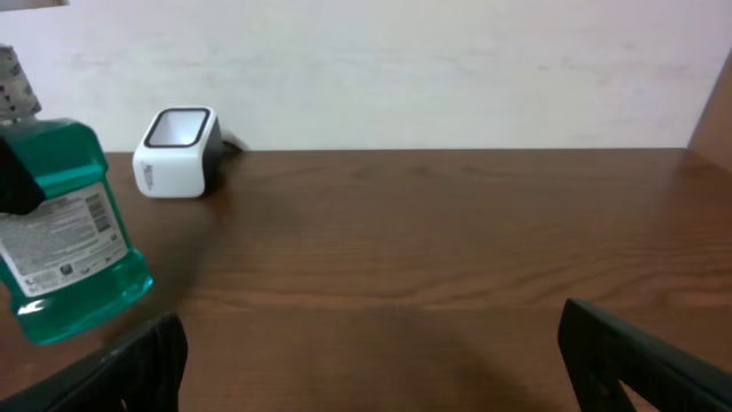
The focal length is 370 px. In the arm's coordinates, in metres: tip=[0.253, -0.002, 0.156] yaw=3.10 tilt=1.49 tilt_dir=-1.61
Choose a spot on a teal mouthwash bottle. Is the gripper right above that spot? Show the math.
Teal mouthwash bottle: at (74, 275)
Spot straight below the gripper: below the image
Error right in the image ~ -0.172 m
Error up in the image ~ 0.103 m
Image right, in the arm's axes = (cos(yaw), sin(yaw)) = (cos(3.10), sin(3.10)) = (-0.999, 0.042)
Image up, in the arm's axes = (-sin(yaw), cos(yaw)) = (-0.042, -0.999)
Move = error right * image right + error up * image up = -0.172 * (-0.999, 0.042) + 0.103 * (-0.042, -0.999) = (0.168, -0.110) m
New position = tip + move = (0.253, -0.002) + (0.168, -0.110) = (0.421, -0.112) m
Distance to move = sqrt(0.168**2 + (-0.110)**2) = 0.201 m
Lined up (within 0.02 m)? 0.201 >= 0.02, so no
